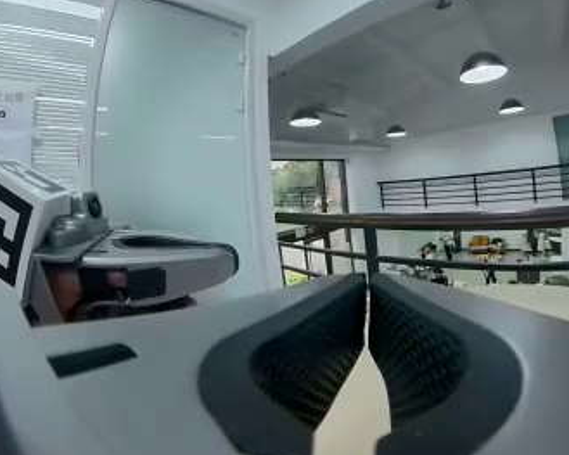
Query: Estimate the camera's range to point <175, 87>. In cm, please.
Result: Roughly 147.4 centimeters from the viewpoint.
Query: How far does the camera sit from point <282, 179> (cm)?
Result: Somewhere near 670.9 centimeters.
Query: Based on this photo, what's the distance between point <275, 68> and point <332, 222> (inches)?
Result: approx 53.0 inches
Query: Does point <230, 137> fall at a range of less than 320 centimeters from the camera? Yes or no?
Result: yes
